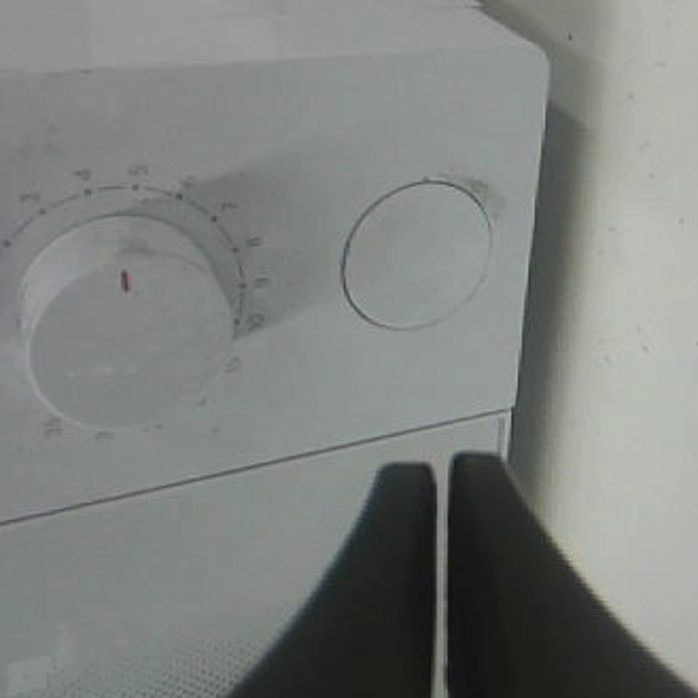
the round button grip opening ... 3.6 cm.
